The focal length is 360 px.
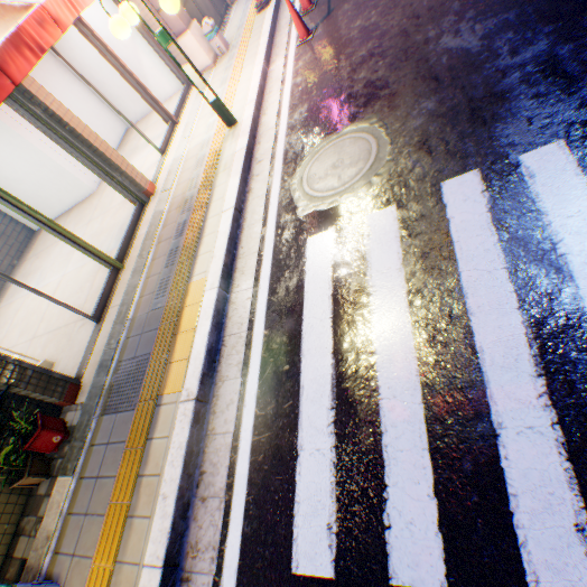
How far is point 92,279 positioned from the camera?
21.9 feet

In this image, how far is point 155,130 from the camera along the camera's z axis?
9289mm

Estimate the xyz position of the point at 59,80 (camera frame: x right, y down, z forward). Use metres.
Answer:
(-5.87, -5.36, 9.35)

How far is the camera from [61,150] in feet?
29.0

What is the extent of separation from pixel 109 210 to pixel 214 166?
3404 mm

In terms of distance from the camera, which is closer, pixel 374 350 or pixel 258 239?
pixel 374 350

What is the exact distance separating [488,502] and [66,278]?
807 cm

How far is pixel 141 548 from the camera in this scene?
3.03m

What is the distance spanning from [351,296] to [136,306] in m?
3.36

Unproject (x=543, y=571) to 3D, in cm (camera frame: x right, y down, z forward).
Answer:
(132, 147, 181)

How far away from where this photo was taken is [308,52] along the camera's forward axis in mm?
6961

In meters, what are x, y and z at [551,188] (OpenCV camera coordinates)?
(2.08, -0.84, 2.88)

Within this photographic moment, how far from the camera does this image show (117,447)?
389 cm

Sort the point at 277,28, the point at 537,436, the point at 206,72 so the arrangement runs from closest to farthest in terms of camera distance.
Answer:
the point at 537,436 < the point at 277,28 < the point at 206,72

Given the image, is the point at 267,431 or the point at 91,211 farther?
the point at 91,211

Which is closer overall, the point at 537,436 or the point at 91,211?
the point at 537,436

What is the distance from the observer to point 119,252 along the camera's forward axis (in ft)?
20.3

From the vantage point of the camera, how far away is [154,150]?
8502 millimetres

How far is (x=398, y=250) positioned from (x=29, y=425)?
4.48 metres

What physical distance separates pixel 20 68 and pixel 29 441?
4.27 meters

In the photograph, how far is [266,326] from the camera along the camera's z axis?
12.7 ft

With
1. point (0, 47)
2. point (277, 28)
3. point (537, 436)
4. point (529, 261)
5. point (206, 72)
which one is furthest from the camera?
point (206, 72)

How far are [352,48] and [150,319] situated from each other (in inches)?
212
